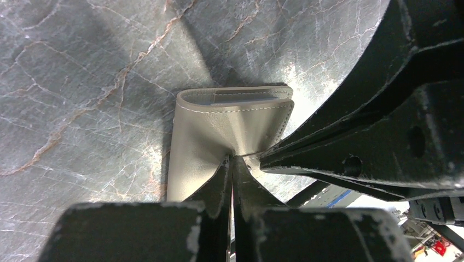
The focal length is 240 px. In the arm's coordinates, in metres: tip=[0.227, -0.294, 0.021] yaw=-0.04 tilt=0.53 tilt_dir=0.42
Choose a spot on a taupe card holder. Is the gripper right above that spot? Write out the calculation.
Taupe card holder: pixel (231, 119)
Where the gripper would land: (221, 146)
Gap right in the picture ≈ -0.001 m
Gap up in the picture ≈ 0.033 m
Picture right, in the arm's axes = (cos(yaw), sin(yaw)) = (cos(-0.04), sin(-0.04)) = (0.999, -0.040)
Picture up, in the arm's axes = (-sin(yaw), cos(yaw)) = (0.040, 0.999)
Move = gap right · picture right + gap up · picture up = -0.001 · (0.999, -0.040) + 0.033 · (0.040, 0.999) = (0.000, 0.033) m
Target = tip + move = (0.227, -0.294) + (0.000, 0.033) = (0.227, -0.261) m
Distance to move = √(0.000² + 0.033²) = 0.033 m
Lined up (within 0.02 m)? 0.033 ≥ 0.02, so no
